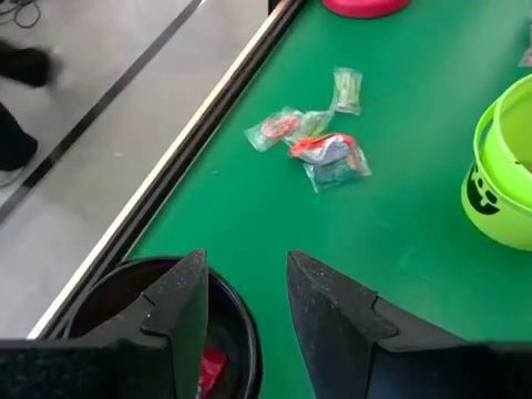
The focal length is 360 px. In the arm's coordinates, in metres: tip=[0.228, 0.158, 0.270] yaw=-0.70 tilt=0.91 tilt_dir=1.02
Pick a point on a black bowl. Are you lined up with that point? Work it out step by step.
Black bowl: pixel (246, 359)
Going straight down, the gripper lands at: (281, 371)
Gap right in the image ≈ -0.021 m
Gap up in the image ≈ -0.002 m
Image right, in the arm's axes = (cos(yaw), sin(yaw)) = (cos(-0.70), sin(-0.70)) = (0.765, -0.644)
Image up, in the arm's axes = (-sin(yaw), cos(yaw)) = (0.644, 0.765)
Move = gap right × image right + gap up × image up = -0.021 × (0.765, -0.644) + (-0.002) × (0.644, 0.765) = (-0.017, 0.012) m
New position = tip + move = (0.228, 0.158) + (-0.017, 0.012) = (0.211, 0.170) m
Distance to move = √((-0.017)² + 0.012²) = 0.021 m
Lined up (within 0.02 m)? 0.021 ≥ 0.02, so no
